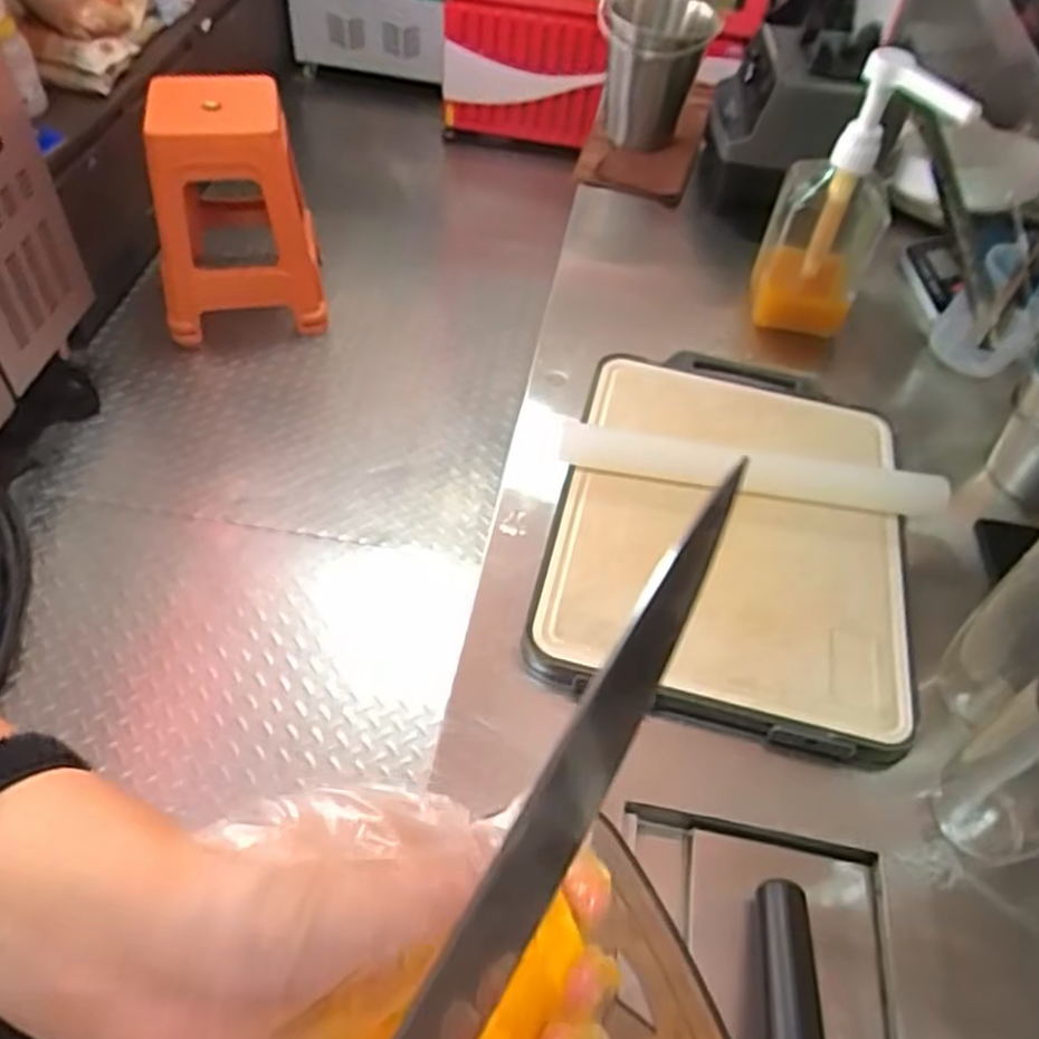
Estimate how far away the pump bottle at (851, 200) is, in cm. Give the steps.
Endpoints: (929, 73), (762, 327)
Real size: about 31.0 cm
Size in pixels = sqrt((929 - 762)^2 + (327 - 73)^2) = 304 px
Focal length: about 820 px
Distance from the camera = focal length * real size / size in pixels = 820 * 31.0 / 304 = 83.6 cm
